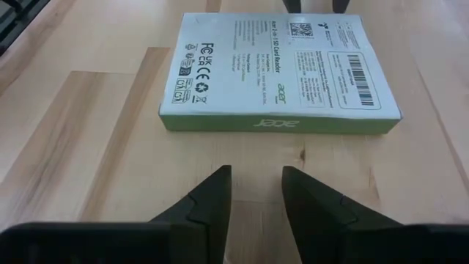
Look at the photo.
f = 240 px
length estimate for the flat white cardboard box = 107 mm
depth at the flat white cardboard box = 118 mm
